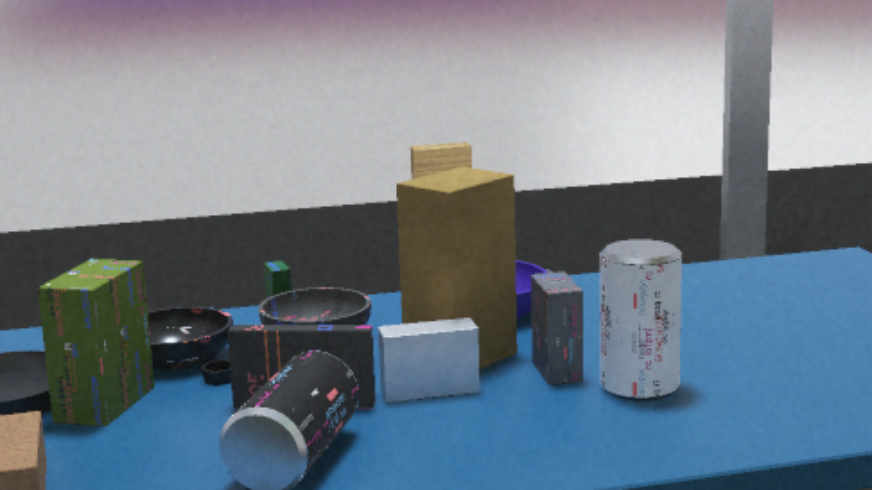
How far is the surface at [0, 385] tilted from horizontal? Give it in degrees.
0

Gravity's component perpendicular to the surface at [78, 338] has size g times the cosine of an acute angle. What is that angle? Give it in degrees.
90

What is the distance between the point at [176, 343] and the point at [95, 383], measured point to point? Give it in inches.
4

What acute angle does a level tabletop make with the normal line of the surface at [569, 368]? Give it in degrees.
0

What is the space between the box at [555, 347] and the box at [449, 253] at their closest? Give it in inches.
1

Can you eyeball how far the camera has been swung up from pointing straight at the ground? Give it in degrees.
75

